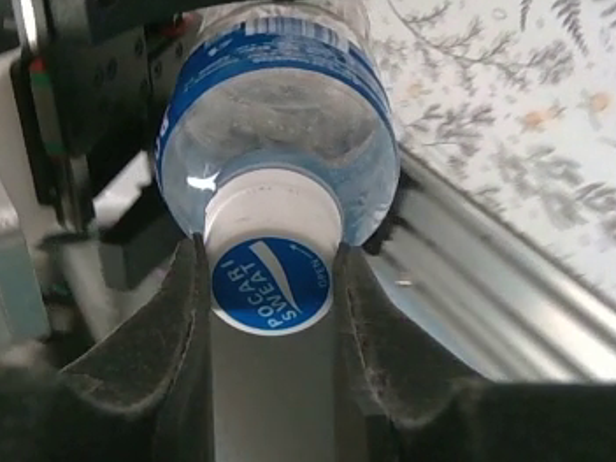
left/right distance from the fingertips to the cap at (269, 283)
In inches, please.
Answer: Left by 0.1 in.
